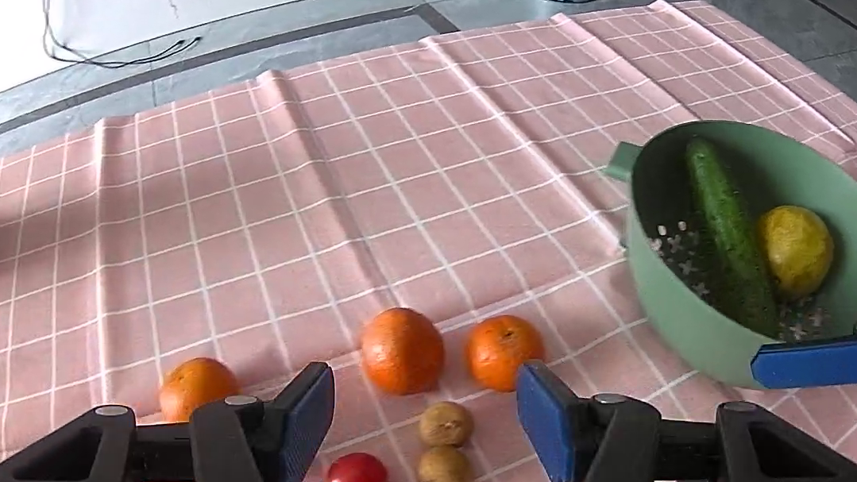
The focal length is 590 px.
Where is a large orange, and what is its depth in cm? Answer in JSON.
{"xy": [401, 346], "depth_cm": 30.1}
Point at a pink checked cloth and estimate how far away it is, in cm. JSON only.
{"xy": [242, 224], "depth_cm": 41.8}
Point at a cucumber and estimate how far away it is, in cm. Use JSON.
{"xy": [745, 292], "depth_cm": 32.3}
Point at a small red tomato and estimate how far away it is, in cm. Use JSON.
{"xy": [357, 479], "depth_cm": 26.6}
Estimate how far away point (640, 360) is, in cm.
33.3
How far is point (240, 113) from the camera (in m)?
0.518
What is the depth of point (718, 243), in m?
0.342
